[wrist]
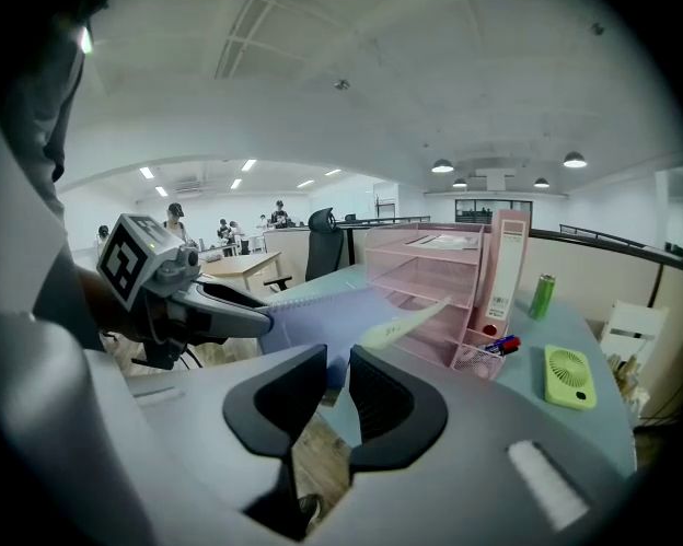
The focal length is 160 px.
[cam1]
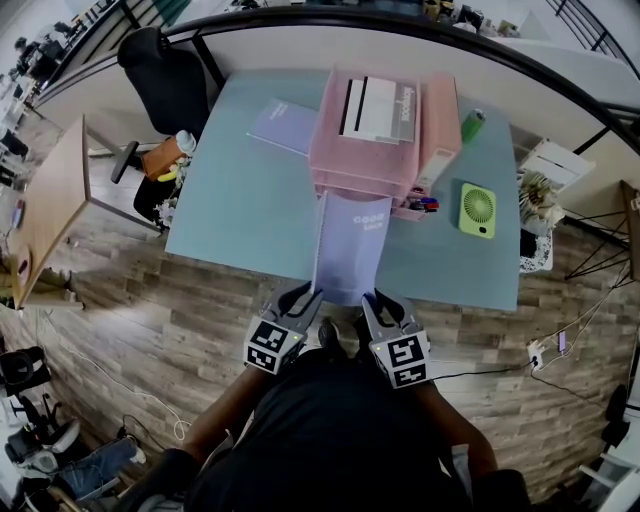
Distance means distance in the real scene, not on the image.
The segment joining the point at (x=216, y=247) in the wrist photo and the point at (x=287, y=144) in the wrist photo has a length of 3.11 metres.
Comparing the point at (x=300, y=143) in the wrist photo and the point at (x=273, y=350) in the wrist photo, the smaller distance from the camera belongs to the point at (x=273, y=350) in the wrist photo.
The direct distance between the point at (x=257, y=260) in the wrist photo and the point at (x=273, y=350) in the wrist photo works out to 1.61 metres.
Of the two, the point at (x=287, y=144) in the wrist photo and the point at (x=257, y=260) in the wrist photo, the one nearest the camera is the point at (x=257, y=260) in the wrist photo.
